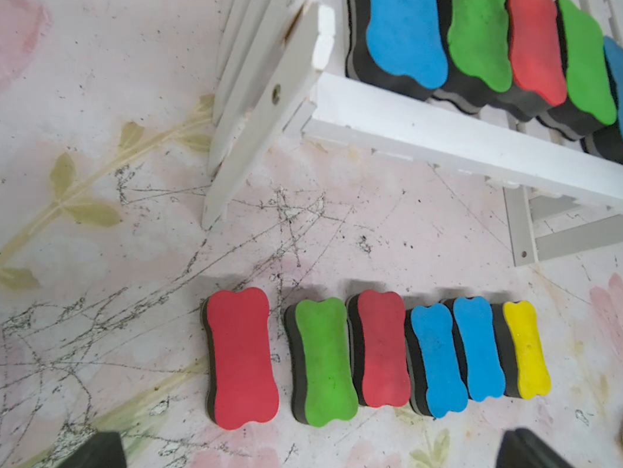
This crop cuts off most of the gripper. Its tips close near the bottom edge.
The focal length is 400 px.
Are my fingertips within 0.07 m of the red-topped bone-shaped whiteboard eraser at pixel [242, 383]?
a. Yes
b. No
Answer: b
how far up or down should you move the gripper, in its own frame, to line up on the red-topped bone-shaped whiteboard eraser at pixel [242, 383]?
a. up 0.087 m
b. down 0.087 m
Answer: b
